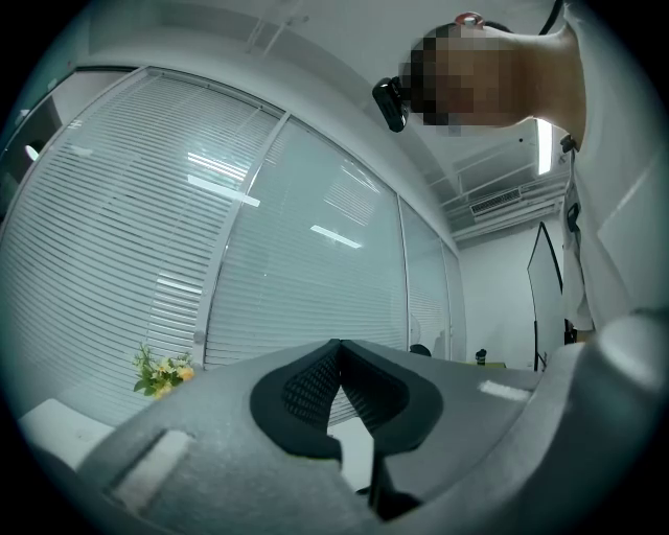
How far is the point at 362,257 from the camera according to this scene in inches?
33.51

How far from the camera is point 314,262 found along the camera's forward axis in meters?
0.66

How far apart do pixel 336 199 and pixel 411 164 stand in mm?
2002

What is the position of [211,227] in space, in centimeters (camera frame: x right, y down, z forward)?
(-41.2, -12.9, 43.6)

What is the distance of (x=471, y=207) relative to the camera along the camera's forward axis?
6.602 feet

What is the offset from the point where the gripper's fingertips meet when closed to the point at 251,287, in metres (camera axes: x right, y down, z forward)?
(-0.292, 0.020, 0.378)

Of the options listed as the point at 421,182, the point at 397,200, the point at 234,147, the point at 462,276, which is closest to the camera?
the point at 234,147

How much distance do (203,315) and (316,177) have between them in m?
0.80

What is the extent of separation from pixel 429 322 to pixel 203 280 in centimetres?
150.5

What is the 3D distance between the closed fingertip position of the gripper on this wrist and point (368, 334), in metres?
0.73

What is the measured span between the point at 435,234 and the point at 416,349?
5.253ft

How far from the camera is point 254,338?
0.46m

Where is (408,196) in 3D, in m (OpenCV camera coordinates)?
(0.760, -0.733, 1.507)

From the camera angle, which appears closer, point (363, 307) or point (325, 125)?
point (363, 307)

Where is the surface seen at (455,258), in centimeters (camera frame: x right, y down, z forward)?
(207.7, -13.0, 237.7)

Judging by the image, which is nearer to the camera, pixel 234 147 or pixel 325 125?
pixel 234 147

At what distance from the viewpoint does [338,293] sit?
701 millimetres

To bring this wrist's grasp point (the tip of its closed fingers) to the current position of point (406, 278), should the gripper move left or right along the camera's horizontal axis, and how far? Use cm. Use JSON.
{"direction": "right", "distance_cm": 49.6}

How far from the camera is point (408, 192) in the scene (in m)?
1.54

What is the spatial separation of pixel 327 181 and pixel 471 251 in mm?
3163

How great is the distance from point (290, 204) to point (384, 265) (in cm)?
64.7

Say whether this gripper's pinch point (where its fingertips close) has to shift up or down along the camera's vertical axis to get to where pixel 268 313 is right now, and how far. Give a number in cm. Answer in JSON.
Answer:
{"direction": "down", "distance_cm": 11.2}

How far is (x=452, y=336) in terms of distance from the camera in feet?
5.13

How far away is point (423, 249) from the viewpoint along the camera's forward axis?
1446 millimetres

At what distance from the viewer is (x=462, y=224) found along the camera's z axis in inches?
102.34

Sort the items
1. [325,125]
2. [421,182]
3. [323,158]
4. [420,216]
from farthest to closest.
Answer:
[421,182]
[420,216]
[325,125]
[323,158]

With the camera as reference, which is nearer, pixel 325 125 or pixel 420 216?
pixel 325 125
